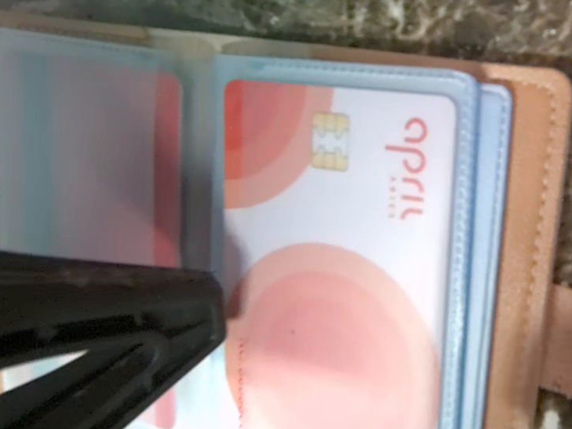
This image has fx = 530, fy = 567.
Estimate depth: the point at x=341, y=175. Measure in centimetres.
11.4 cm from the camera.
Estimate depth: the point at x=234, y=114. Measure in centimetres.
12.6 cm from the camera.
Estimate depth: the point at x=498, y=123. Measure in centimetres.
9.6 cm from the camera.
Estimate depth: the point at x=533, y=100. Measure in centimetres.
9.4 cm from the camera.
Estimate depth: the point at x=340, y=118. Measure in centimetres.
11.1 cm from the camera.
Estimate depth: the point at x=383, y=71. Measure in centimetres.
10.4 cm from the camera.
